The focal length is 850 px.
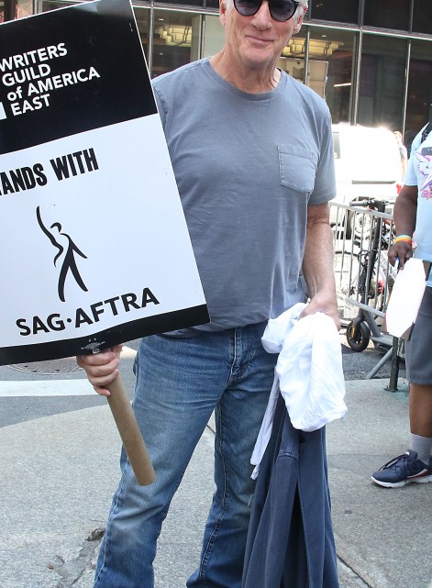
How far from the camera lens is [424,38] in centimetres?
2118

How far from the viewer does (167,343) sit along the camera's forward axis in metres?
2.66

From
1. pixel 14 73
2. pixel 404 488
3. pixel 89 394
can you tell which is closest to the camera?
pixel 14 73

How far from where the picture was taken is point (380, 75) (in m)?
20.7

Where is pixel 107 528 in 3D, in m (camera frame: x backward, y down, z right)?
(-2.69, 0.74, -0.34)

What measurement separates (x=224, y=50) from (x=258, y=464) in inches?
50.4

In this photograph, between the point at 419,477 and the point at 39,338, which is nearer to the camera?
the point at 39,338

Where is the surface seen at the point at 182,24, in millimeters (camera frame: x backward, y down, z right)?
(-18467, -5837, -711)

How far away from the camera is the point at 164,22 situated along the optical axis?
18309 millimetres

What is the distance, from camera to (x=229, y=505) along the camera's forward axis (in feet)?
9.33

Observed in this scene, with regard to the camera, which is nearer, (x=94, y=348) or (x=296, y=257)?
(x=94, y=348)

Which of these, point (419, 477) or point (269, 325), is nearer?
point (269, 325)

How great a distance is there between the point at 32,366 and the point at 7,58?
5093mm

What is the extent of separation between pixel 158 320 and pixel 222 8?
3.45 ft

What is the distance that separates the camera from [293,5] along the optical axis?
254 cm

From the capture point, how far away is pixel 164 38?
1829 centimetres

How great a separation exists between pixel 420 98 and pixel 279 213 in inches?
782

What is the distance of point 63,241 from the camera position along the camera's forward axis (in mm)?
2213

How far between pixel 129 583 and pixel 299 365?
0.88 m

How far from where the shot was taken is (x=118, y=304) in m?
2.27

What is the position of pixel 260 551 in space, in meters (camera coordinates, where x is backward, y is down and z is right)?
(-2.54, 0.77, 0.14)

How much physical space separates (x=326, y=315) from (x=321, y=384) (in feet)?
0.84

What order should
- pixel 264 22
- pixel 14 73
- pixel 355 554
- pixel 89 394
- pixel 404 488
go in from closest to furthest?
pixel 14 73
pixel 264 22
pixel 355 554
pixel 404 488
pixel 89 394
